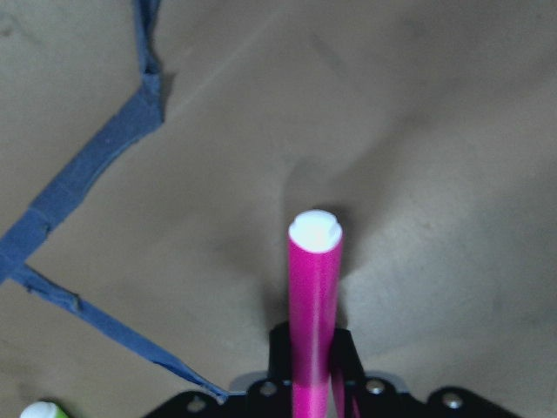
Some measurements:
Can you tell me whether the point at (168, 315) or the point at (370, 387) is closer to the camera? Answer in a sentence.

Of the point at (168, 315) and the point at (370, 387), the one in front from the camera's view is the point at (370, 387).

please estimate depth for the point at (280, 42)
Answer in a sentence.

The camera sees the point at (280, 42) at a depth of 3.8 inches.

What's the depth of the point at (366, 57) in this frame? Answer in a sentence.

The z-distance from the camera to the point at (366, 57) is 3.9 inches.

Quick check: how far is the point at (366, 57) from the point at (280, 42)? Answer in a sentence.

The direct distance between the point at (366, 57) and the point at (280, 42) works out to 0.8 inches.

Report the depth value at the point at (174, 45). Answer in a sentence.

The point at (174, 45) appears at a camera distance of 3.8 inches.

Which is the more distant of the point at (37, 216) and the point at (85, 370)? Answer in a sentence.

Depth comparison of the point at (37, 216) and the point at (85, 370): the farther is the point at (85, 370).

